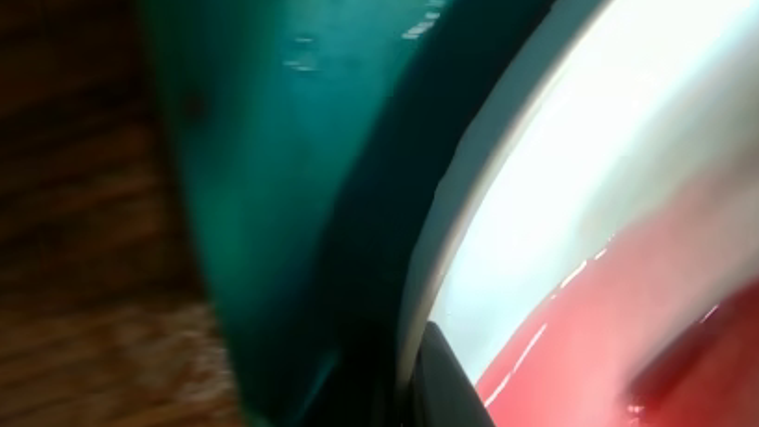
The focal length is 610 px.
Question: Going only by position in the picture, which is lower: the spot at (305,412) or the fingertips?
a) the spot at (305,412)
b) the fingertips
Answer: a

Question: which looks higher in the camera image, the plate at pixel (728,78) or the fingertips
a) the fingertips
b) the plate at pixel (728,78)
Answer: b

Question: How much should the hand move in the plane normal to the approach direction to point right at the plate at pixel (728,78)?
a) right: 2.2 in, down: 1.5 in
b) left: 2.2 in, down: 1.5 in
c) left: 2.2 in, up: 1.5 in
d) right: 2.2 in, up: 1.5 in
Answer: d

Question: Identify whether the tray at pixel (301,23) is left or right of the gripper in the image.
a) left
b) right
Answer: a

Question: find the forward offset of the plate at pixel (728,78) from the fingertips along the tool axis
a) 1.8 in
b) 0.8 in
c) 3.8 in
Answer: b

